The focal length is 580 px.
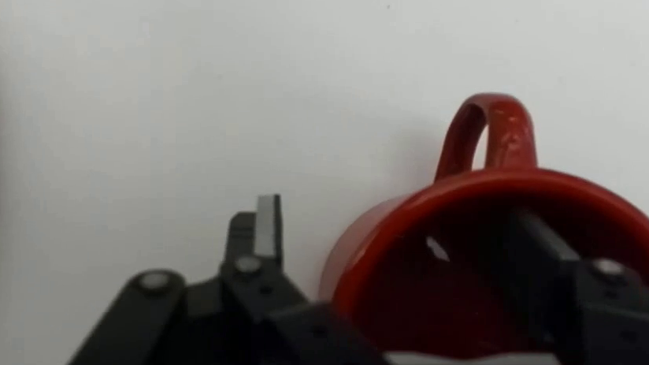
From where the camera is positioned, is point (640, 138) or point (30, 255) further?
point (640, 138)

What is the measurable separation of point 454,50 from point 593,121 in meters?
0.059

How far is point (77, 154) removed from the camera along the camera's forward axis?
0.211 meters

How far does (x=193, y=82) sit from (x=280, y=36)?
1.48 inches

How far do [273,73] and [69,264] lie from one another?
0.345 feet

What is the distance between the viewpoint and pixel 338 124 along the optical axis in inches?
8.68

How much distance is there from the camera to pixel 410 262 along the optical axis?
21.9cm

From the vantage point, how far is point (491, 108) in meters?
0.169

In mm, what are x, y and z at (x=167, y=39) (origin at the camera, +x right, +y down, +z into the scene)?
(-60, -55, 215)

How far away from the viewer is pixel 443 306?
0.220 meters

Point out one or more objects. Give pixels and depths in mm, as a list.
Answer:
- red looped handle [511, 139]: 160 mm

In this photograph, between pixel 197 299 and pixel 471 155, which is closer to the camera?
pixel 197 299

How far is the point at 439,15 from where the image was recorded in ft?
0.738

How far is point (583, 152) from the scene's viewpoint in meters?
0.229

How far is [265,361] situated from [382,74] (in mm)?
141

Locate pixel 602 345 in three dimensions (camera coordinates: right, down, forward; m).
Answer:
(0.045, 0.027, 0.100)

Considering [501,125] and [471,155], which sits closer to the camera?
[501,125]

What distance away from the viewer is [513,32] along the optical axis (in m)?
0.227
